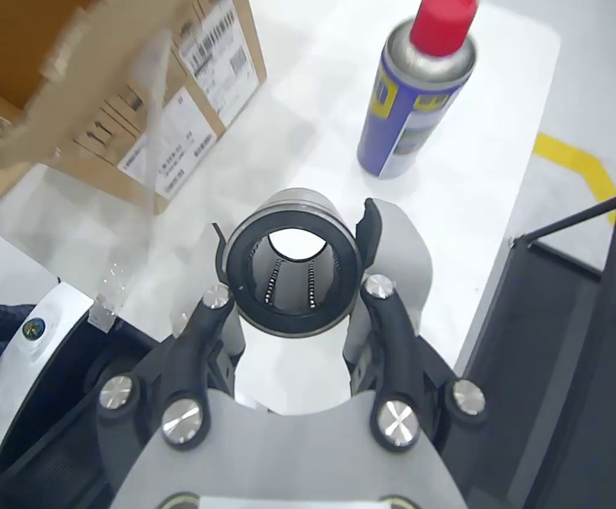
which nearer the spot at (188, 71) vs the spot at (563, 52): spot at (188, 71)
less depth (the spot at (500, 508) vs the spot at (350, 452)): spot at (350, 452)
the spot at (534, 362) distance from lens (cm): 78
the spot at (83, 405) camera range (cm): 60
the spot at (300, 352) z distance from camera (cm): 31
